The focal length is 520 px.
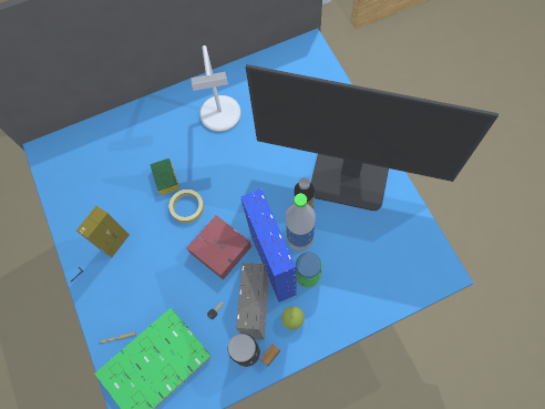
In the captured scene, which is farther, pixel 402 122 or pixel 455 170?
pixel 455 170

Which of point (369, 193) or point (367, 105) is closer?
point (367, 105)

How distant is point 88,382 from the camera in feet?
6.789

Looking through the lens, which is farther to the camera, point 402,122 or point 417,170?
point 417,170

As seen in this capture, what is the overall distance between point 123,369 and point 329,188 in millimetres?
751

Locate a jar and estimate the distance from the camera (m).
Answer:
[308,269], 1.333 m

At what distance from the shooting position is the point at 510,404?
1.960 m

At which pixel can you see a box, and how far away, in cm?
(270,245), 116.1 cm

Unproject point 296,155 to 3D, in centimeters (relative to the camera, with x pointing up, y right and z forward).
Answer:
(15.0, 7.4, 158.6)

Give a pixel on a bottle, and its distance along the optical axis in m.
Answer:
(300, 224), 1.287 m

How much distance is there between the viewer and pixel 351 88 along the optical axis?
1113 mm

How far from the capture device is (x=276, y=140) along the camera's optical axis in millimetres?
1425

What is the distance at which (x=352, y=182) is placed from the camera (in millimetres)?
1534

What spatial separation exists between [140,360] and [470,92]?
1960 mm

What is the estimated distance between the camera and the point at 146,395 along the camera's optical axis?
1.330 metres

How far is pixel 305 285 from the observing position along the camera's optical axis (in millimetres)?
1408

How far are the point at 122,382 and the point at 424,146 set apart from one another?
97.3 centimetres

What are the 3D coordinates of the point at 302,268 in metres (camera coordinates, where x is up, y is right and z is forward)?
(-0.166, 0.080, 1.334)

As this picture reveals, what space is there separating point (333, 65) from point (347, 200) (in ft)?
1.579

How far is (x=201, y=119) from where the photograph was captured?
163.2cm
